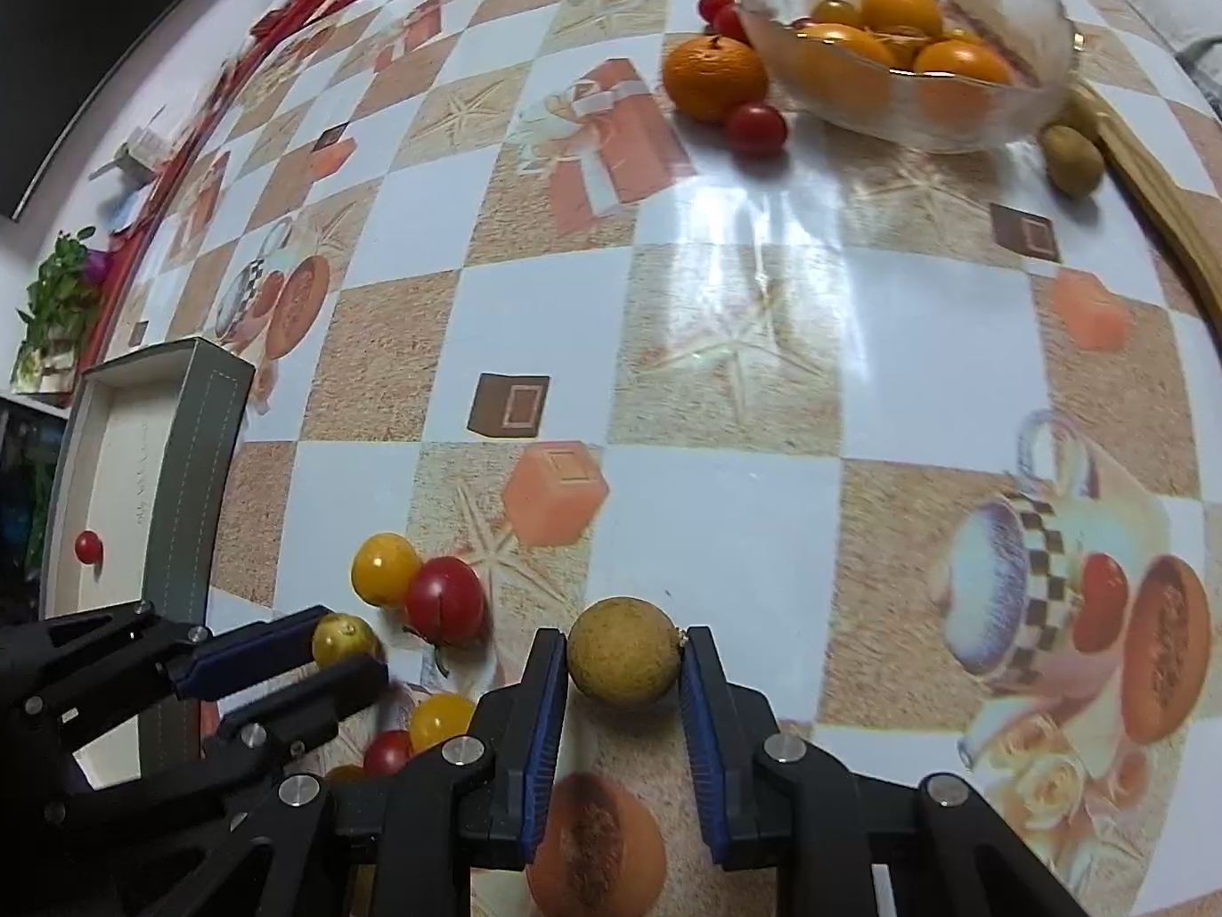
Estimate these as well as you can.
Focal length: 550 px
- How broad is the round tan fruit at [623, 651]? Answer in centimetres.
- 2.3 cm
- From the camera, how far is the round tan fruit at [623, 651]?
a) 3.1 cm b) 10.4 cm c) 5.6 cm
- b)
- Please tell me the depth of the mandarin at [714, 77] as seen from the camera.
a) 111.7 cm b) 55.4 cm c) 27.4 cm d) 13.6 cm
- d)
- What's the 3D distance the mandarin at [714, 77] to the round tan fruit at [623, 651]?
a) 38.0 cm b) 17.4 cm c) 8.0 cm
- b)
